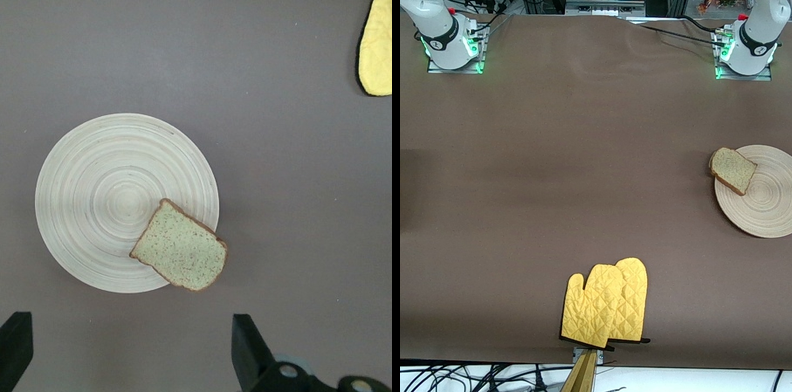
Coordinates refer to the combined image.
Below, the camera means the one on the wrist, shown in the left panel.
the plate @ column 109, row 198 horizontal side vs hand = left
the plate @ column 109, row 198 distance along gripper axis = 419 millimeters
